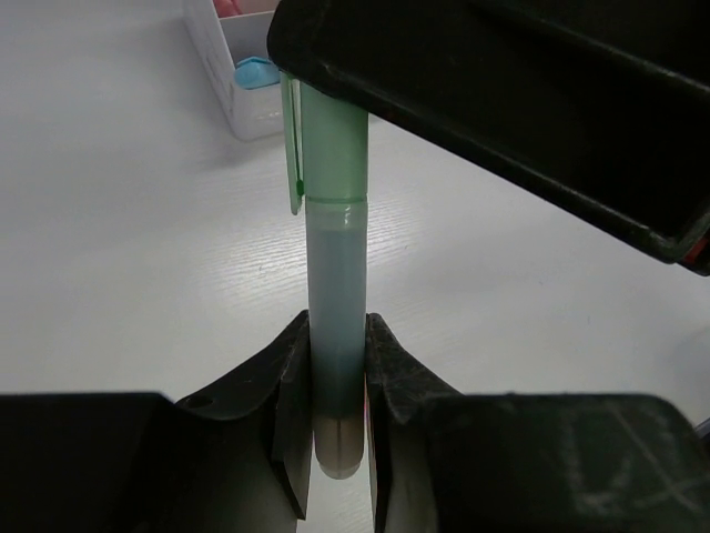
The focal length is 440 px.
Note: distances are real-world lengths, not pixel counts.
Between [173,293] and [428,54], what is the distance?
0.304m

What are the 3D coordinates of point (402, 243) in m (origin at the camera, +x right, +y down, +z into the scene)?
(0.041, -0.027, 0.405)

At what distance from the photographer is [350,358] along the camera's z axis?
106mm

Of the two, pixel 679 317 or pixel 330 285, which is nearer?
pixel 330 285

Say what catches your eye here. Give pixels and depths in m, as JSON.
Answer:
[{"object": "pale-green marker", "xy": [336, 222], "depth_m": 0.092}, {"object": "box", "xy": [227, 79], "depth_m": 0.333}]

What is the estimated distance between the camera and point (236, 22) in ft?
1.037

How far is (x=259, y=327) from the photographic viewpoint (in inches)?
13.54

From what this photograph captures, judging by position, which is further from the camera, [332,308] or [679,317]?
[679,317]

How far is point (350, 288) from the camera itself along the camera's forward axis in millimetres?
99

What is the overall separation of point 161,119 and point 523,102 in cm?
37.0

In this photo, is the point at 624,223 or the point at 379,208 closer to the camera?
the point at 624,223

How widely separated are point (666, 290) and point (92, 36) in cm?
63.7

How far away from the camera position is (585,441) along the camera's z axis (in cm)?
3.2

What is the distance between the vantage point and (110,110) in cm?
35.8

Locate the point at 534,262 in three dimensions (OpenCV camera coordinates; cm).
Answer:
(18.1, -1.1, 44.6)

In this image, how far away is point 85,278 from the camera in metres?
0.315

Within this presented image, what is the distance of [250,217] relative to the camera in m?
0.368
